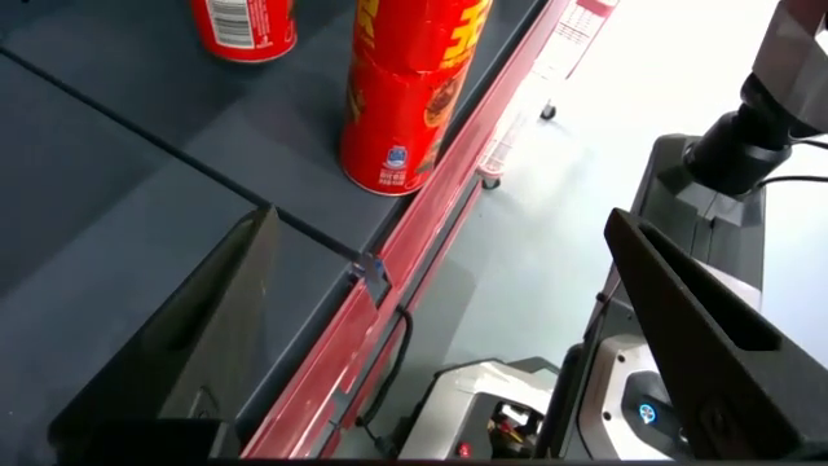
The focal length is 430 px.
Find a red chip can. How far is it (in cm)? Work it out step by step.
Position in the image: (246, 26)
Opposite edges: (198, 31), (295, 31)
Apparent size = 295 - 198 = 97 px
Actual size ≈ 6.2 cm
Distance from the camera = focal length · actual size / apparent size = 430 · 6.2 / 97 = 27.5 cm
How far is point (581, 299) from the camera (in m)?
1.382
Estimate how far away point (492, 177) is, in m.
1.474
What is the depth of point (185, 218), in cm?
25.1
